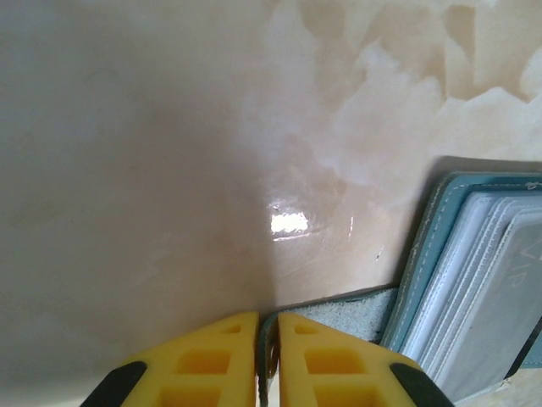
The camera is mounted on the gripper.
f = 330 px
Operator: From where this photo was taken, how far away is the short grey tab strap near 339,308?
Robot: 10.3 centimetres
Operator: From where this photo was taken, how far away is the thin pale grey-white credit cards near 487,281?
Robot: 11.5 centimetres
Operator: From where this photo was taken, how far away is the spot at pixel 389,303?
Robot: 11.2 centimetres
